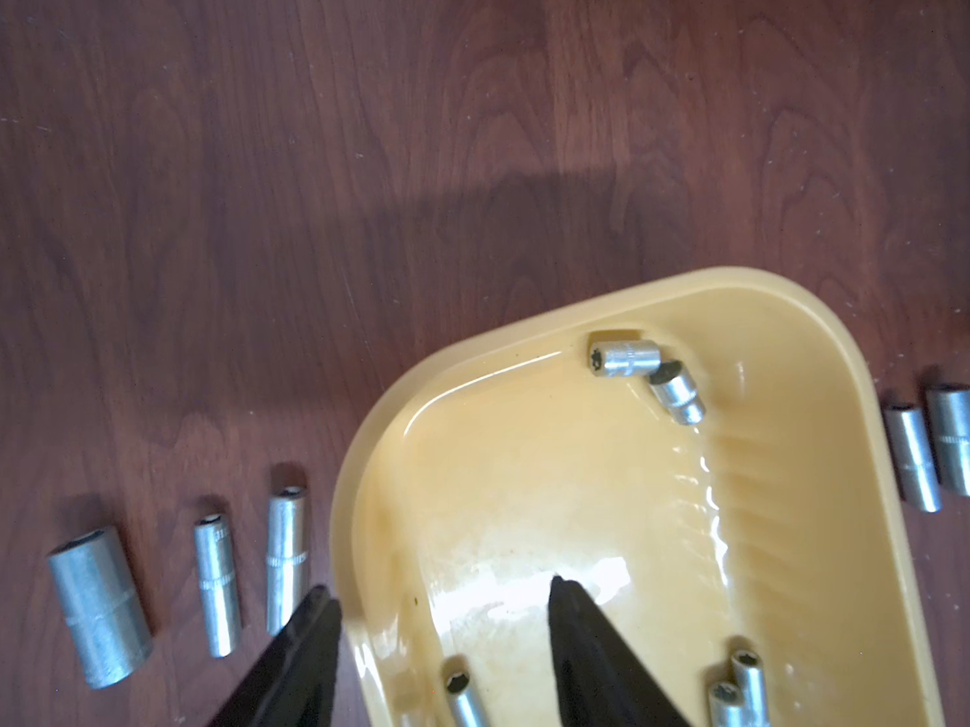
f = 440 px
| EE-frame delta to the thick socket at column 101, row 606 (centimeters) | 12.1 to the left, then 5.6 down, then 3.3 forward |
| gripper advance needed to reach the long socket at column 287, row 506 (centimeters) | 5.6 |
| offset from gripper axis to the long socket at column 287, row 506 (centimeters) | 6.0 to the left, then 3.5 down |
